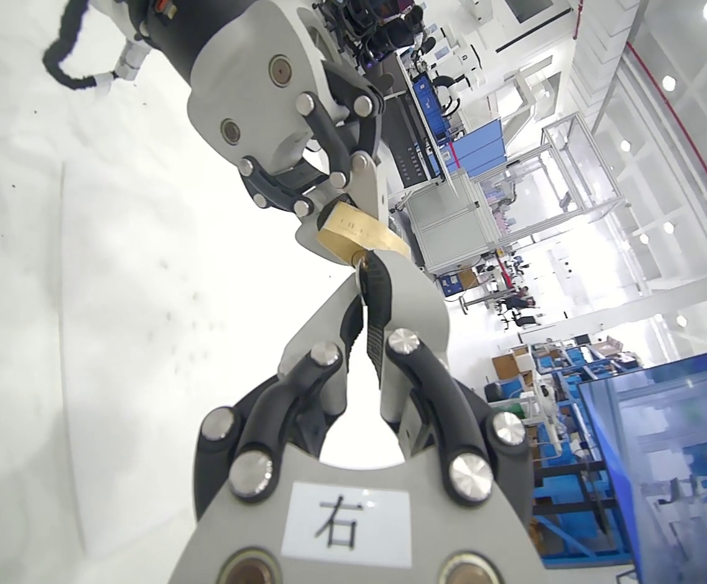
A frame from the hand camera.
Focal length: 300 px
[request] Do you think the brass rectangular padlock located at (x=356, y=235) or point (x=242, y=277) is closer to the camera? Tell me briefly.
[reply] Pretty sure it's the brass rectangular padlock located at (x=356, y=235).
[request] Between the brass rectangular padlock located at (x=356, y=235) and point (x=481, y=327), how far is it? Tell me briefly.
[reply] Approximately 5241 mm.
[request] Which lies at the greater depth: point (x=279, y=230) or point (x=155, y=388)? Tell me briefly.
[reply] Point (x=279, y=230), by depth.
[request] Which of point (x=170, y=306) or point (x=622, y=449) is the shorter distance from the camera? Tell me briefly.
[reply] Looks like point (x=170, y=306).
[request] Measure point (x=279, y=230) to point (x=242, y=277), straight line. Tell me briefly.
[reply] It comes to 110 mm.
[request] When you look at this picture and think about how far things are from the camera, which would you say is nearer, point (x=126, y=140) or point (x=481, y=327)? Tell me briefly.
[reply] Point (x=126, y=140), by the look of it.
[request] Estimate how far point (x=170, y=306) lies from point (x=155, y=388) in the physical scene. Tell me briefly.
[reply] Straight line: 73 mm.
